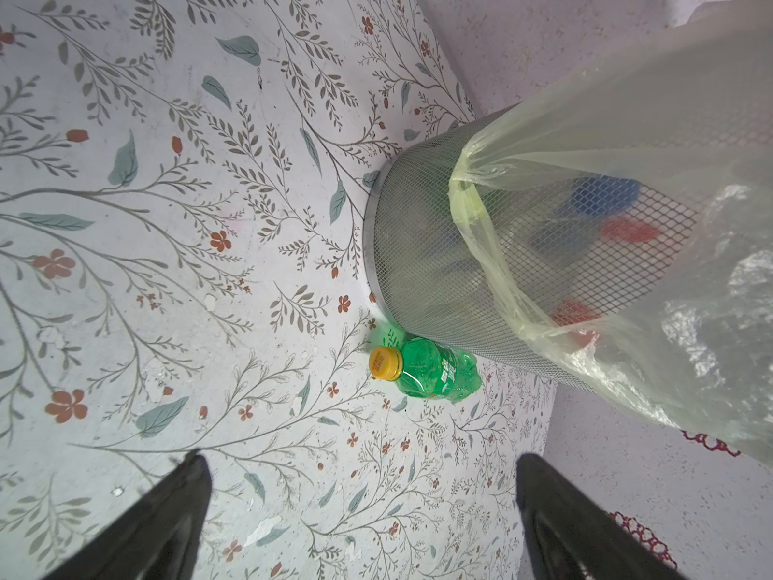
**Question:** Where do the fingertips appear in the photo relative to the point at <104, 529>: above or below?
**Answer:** above

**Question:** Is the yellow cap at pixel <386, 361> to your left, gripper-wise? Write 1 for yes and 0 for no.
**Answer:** 0

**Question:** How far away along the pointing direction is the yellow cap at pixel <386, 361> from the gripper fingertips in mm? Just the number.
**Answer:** 182

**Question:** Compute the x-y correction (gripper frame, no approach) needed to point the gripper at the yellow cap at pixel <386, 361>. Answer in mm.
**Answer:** right by 14 / down by 109

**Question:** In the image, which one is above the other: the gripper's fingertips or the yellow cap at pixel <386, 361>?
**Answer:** the yellow cap at pixel <386, 361>

